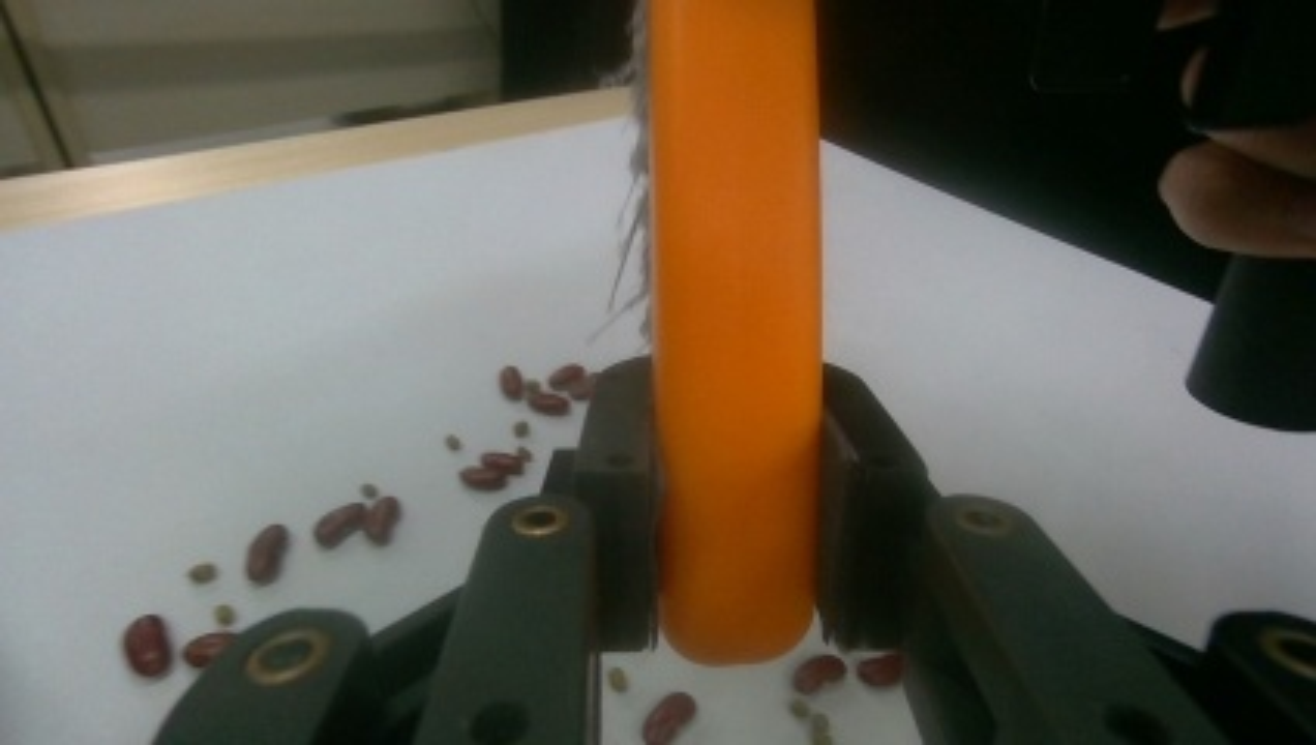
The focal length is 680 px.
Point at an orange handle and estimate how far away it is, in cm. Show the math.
Pixel: (734, 57)
Opposite edges: (656, 332), (820, 330)
Size in the image = √((820 - 656)² + (332 - 330)²) = 164 px
True size ≈ 2.0 cm
Distance = focal length × true size / size in the image = 680 × 2.0 / 164 = 8.3 cm
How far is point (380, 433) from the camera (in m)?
0.232
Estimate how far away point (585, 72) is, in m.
1.348
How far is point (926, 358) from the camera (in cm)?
32.1
